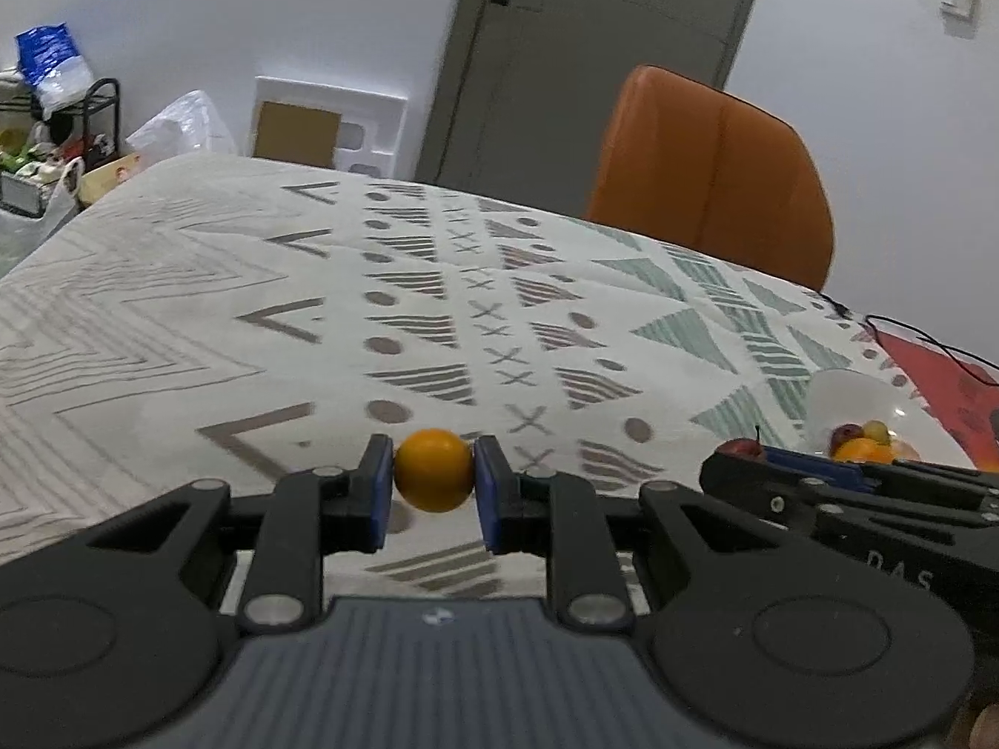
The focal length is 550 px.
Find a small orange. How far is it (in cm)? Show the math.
Location: (431, 466)
Edge pixels: (433, 429), (433, 512)
Size in pixels = 512 − 429 = 83 px
Real size ≈ 2.1 cm
Distance from the camera = focal length × real size / size in pixels = 550 × 2.1 / 83 = 13.9 cm
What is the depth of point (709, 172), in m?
0.746
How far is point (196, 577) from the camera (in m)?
0.069
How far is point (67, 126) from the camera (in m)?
1.398
